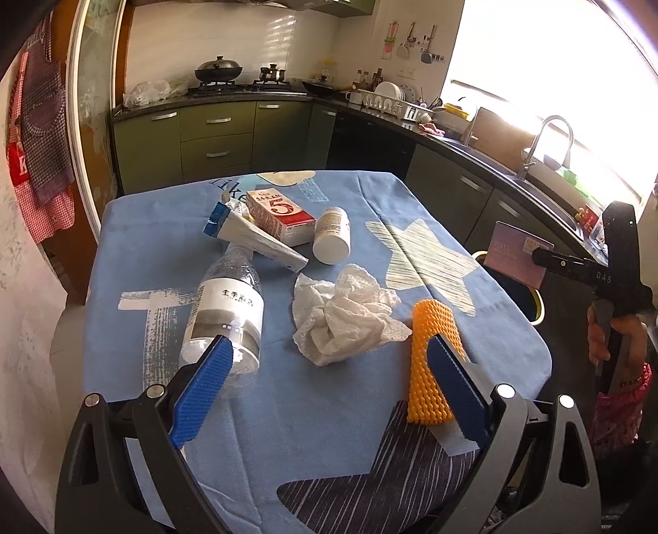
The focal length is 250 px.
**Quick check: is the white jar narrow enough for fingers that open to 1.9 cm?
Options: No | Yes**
No

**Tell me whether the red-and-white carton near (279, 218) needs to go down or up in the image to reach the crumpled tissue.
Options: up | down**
down

